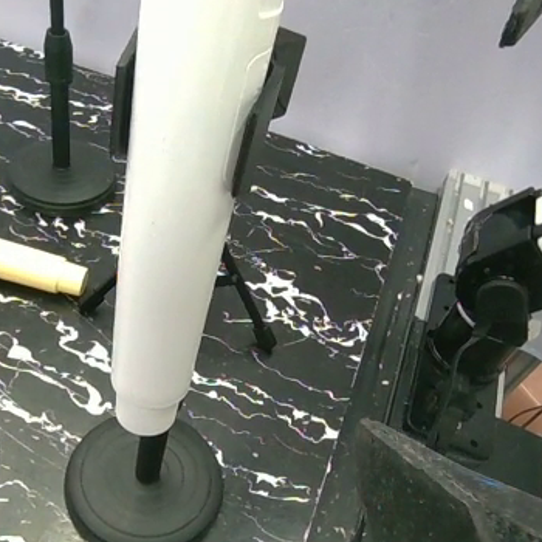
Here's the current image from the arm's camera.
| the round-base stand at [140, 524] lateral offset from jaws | Left 2.6 cm |
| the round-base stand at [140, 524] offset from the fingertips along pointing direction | 9.0 cm |
